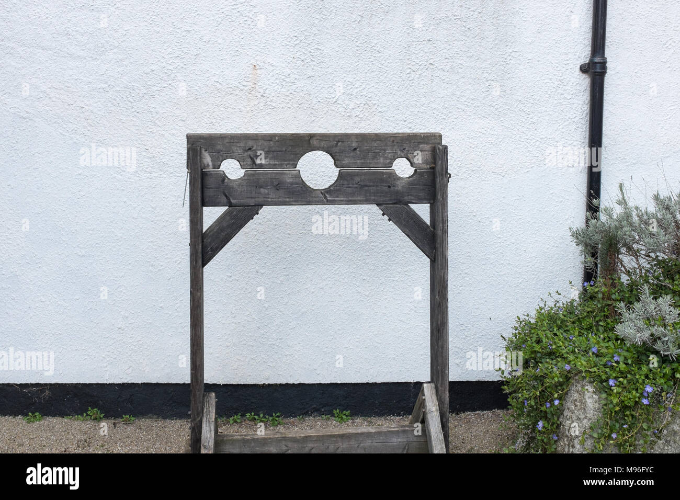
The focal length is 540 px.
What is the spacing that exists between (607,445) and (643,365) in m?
0.44

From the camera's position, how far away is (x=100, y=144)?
381 cm

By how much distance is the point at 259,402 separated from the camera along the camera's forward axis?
4.01 meters

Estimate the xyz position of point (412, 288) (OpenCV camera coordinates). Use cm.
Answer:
(54, 28, 397)

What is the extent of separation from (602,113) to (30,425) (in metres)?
4.65

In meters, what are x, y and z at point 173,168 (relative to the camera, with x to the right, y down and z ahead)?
(-1.18, -0.58, 3.84)

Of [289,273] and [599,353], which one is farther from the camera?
[289,273]

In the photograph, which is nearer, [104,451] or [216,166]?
[216,166]

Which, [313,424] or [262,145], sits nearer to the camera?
[262,145]

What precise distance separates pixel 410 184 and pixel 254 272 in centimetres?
149

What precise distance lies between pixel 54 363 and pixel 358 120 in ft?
9.25

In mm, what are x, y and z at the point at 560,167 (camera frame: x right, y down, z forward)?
(1606, -604, 3941)

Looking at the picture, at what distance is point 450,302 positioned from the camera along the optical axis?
3984 millimetres

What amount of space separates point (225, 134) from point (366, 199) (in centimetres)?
82

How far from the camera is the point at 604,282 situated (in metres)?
3.54

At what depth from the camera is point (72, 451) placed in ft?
11.8

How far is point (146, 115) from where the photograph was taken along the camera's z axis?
3.80 meters

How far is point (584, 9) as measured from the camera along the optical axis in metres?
3.85

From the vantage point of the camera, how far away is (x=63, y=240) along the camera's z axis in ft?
12.6

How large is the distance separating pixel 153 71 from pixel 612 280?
11.3 ft

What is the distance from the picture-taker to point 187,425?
393cm
